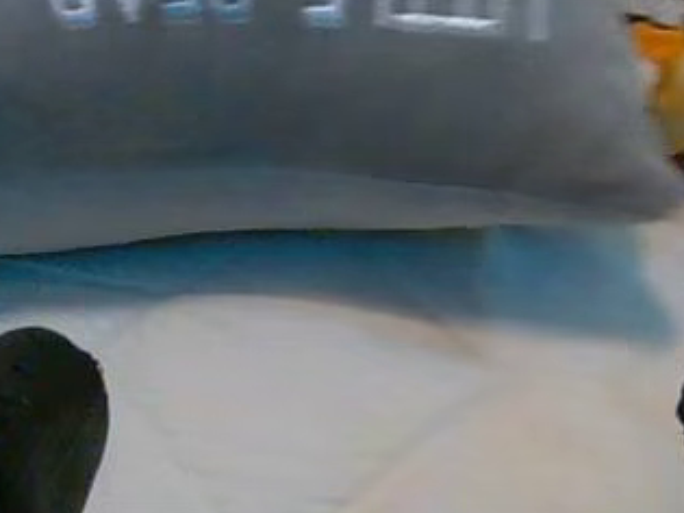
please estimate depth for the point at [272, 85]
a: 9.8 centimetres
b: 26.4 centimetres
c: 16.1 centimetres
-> b
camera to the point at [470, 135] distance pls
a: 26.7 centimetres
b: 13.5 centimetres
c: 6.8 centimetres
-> a
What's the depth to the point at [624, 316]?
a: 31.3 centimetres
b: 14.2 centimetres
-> a
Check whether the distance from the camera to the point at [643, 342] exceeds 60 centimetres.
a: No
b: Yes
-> a
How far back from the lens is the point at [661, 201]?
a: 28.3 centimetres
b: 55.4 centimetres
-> a
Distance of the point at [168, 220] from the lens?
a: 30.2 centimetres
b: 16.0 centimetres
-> a
